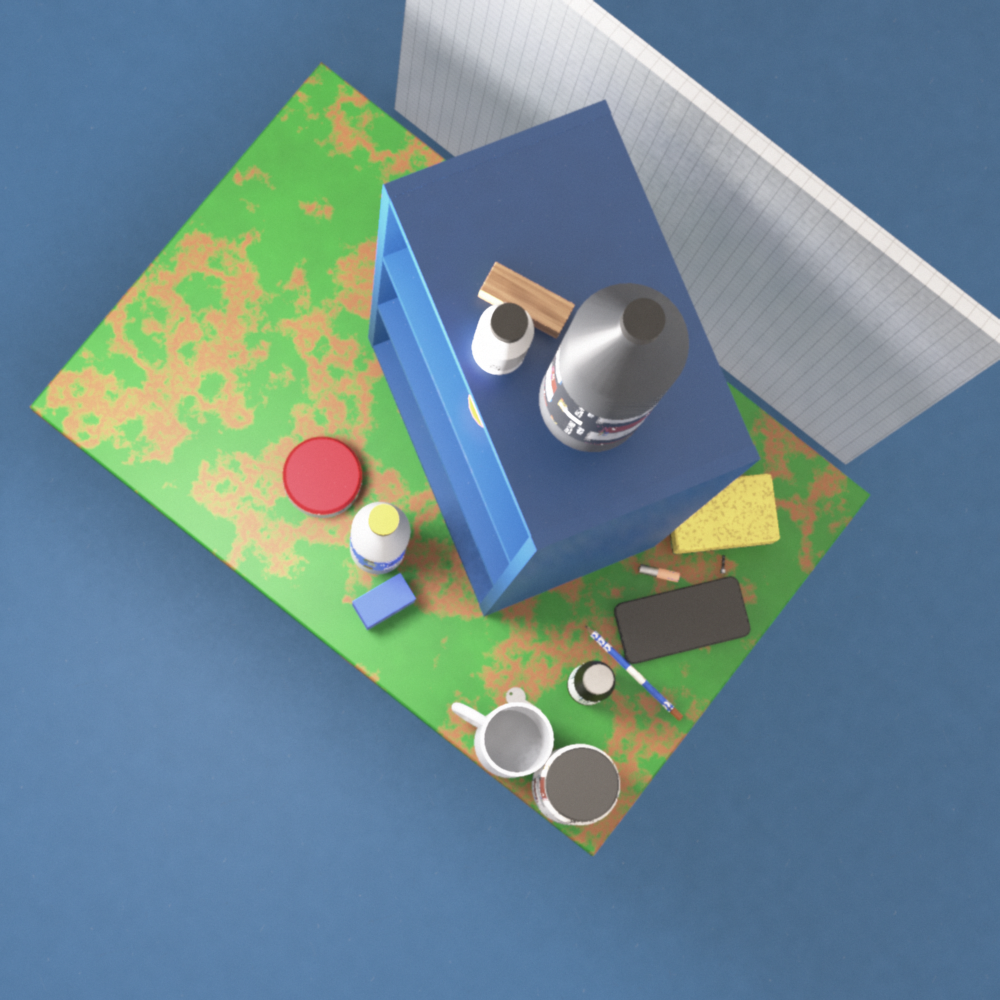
* **real distance the surface at <405, 220> to the bottle at <613, 366>:** 0.34 m.
* **range to the bottle at <613, 366>:** 1.66 m.
* **more distant of the block at <383, 601> / the surface at <405, 220>:** The block at <383, 601>.
* **estimated depth of the surface at <239, 360>:** 2.53 m.
* **sensor-to-surface at <462, 553> distance:** 2.51 m.
